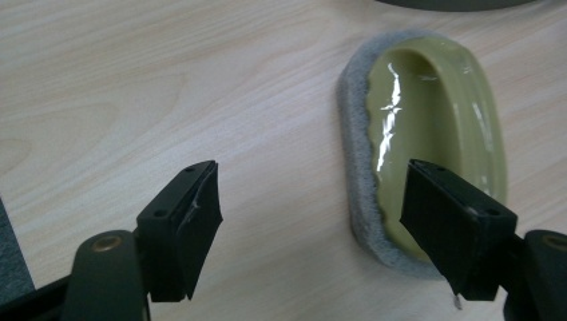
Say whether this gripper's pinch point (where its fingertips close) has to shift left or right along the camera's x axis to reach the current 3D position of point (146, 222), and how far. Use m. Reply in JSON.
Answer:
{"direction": "left", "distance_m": 0.042}

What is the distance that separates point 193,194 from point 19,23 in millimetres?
173

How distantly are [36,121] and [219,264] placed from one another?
0.128 meters

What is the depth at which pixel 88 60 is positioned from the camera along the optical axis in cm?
16.5

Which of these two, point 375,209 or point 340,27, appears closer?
point 375,209

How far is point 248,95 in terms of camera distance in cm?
17.1

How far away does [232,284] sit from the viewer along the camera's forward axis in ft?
0.513

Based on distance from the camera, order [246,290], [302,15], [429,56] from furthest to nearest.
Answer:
[302,15]
[246,290]
[429,56]

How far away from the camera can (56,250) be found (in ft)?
0.494

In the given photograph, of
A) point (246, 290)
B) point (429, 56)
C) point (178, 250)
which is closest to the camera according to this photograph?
point (178, 250)

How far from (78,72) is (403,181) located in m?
0.187

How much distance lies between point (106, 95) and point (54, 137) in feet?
0.116

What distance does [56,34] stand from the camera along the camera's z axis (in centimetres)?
16.6

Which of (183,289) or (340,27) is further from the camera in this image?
(340,27)

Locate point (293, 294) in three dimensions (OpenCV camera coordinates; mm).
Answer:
(5, 74, 159)

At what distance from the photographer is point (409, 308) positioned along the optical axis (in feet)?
0.536

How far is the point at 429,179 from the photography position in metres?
0.086

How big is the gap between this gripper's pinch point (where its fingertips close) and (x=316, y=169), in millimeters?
56

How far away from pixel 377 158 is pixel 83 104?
0.535 feet

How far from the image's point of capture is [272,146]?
0.168 m

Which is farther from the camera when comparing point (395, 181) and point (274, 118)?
point (274, 118)

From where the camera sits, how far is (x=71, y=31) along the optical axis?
16.7cm

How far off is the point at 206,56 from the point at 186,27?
0.87 inches

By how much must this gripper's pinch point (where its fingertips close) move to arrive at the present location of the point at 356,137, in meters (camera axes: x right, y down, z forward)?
(0.028, -0.020, 0.037)

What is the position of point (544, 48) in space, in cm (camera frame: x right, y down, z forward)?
(17.6, -7.6, 19.5)

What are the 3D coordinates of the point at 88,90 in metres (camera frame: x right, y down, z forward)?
(-0.110, -0.040, 0.163)

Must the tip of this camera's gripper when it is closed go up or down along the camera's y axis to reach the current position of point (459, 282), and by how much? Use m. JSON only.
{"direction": "down", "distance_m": 0.024}
